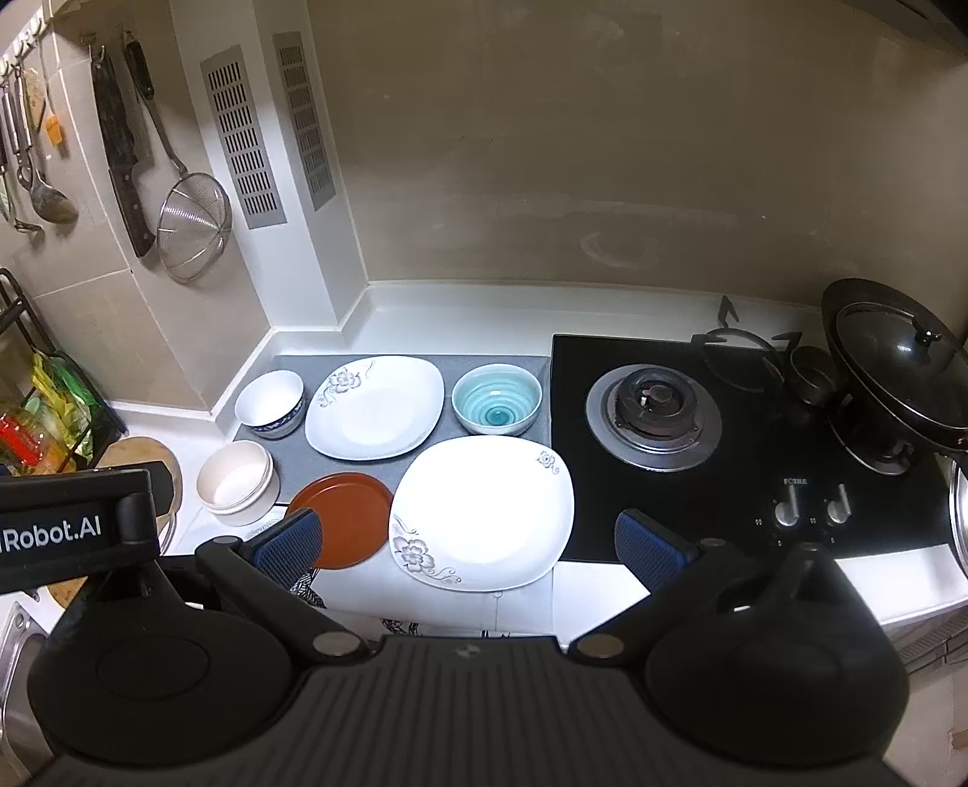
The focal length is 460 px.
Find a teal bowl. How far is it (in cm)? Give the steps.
Position in the image: (497, 399)
Opposite edges: (450, 398), (541, 400)
Size in the image = √((541 − 450)² + (400 − 398)²) = 91 px
True size ≈ 12.7 cm
Distance = focal length × true size ÷ size in the image = 460 × 12.7 ÷ 91 = 64.2 cm
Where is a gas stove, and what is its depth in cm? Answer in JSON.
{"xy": [696, 436], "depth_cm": 58.0}
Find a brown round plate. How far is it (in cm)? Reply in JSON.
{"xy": [348, 517], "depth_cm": 55.0}
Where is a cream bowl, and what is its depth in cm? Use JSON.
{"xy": [236, 489], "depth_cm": 58.6}
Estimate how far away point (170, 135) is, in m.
0.451
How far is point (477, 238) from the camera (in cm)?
76.2
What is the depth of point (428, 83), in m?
0.565
